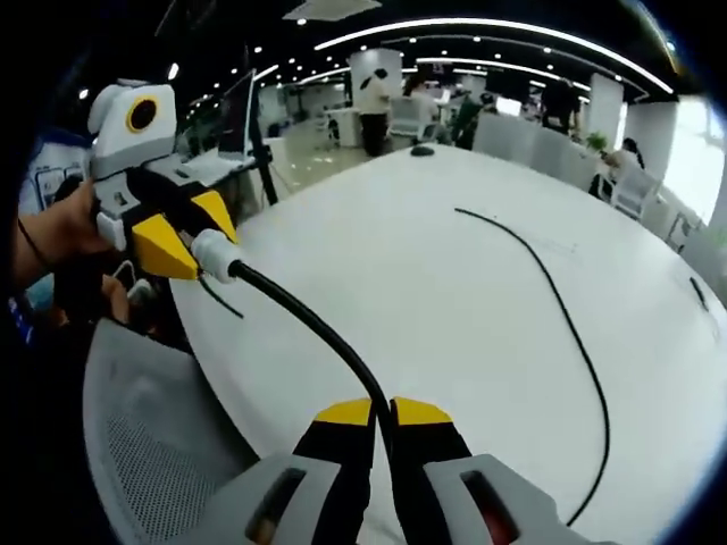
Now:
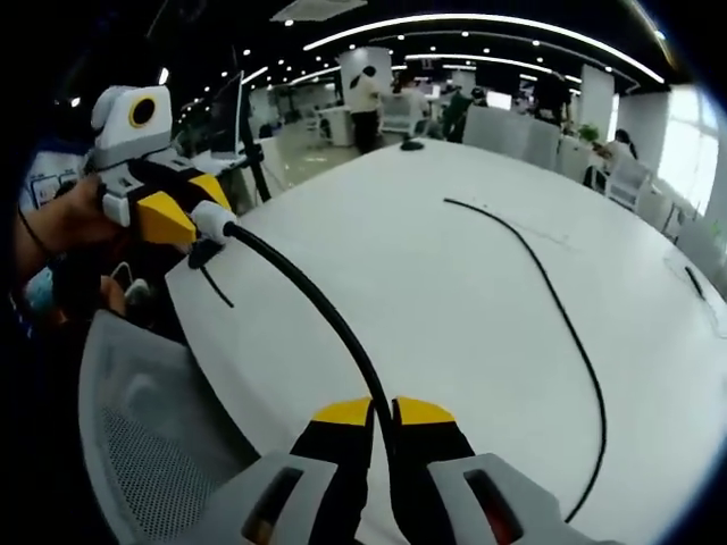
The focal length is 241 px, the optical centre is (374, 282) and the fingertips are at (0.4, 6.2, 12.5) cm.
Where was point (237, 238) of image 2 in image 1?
[242, 278]
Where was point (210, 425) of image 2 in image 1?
[213, 428]
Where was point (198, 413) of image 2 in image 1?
[201, 417]
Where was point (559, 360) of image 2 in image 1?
[563, 369]
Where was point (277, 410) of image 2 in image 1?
[275, 419]
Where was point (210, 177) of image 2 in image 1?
[215, 193]
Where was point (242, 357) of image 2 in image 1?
[249, 369]
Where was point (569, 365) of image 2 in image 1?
[573, 372]
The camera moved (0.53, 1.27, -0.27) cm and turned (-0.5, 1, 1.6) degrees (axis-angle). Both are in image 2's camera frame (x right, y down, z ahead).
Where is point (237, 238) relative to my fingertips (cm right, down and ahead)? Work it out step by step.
Match in image 1: (242, 278)
Lens distortion: too large to triangulate
Depth ≈ 10.4 cm
Right of the camera ≈ -6.8 cm
Down from the camera ≈ -2.2 cm
From the fingertips = (right, down, depth) - fingertips = (-6.8, -2.2, 10.4) - (0.4, 6.2, 12.5) = (-7.2, -8.4, -2.1) cm
Is that point where the fingertips would close? no
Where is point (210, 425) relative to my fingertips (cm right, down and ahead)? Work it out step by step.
Match in image 1: (213, 428)
Lens distortion: too large to triangulate
Depth ≈ 20.0 cm
Right of the camera ≈ -19.7 cm
Down from the camera ≈ 17.1 cm
From the fingertips = (right, down, depth) - fingertips = (-19.7, 17.1, 20.0) - (0.4, 6.2, 12.5) = (-20.1, 10.9, 7.5) cm
Is that point where the fingertips would close? no
